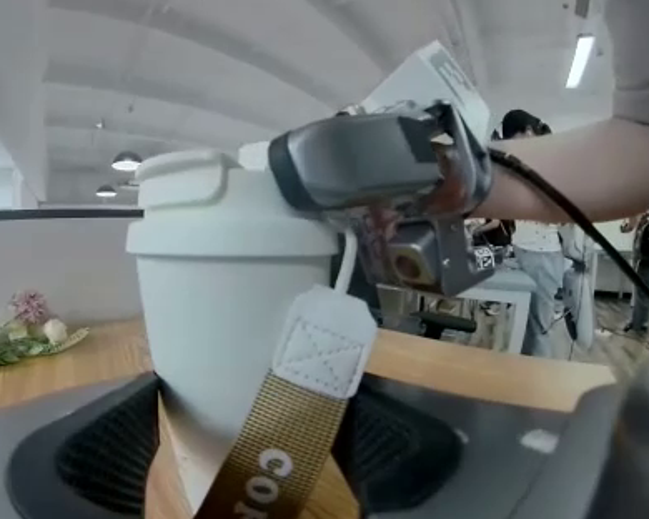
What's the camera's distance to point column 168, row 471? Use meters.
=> About 0.14 metres.
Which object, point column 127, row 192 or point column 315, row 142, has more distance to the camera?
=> Point column 127, row 192.
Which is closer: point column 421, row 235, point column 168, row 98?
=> Point column 421, row 235.
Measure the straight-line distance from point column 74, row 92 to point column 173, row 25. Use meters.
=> About 2.17 metres.
